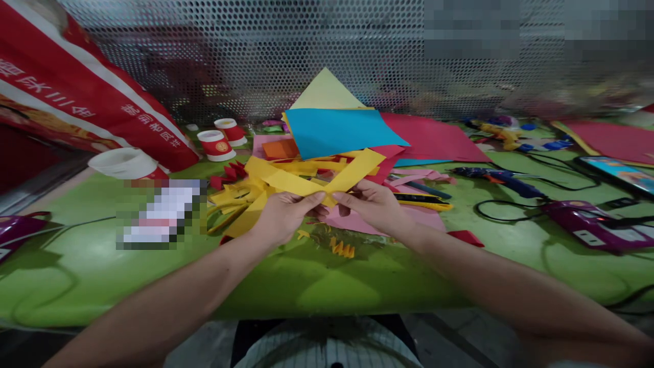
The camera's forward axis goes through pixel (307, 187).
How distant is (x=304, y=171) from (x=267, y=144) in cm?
14.8

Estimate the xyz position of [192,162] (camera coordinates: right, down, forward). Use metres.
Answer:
(-0.284, -0.081, 0.397)

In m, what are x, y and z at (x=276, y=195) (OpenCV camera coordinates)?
(-0.039, 0.014, 0.207)

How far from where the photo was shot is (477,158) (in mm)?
409

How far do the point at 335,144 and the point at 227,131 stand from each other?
29.2cm

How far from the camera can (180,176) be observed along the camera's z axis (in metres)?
0.373

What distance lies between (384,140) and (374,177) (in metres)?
0.173

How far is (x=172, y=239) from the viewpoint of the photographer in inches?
11.70

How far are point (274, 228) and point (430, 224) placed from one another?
276 millimetres

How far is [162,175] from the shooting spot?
33.9 centimetres

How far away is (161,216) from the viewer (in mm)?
284

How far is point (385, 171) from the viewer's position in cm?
35.9

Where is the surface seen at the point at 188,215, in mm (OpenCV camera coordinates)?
(-226, 73, 307)

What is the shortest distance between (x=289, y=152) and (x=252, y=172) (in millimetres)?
139

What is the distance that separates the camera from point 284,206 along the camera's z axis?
0.642 feet

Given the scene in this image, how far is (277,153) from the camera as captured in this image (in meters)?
0.408

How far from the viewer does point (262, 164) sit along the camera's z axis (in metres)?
0.297
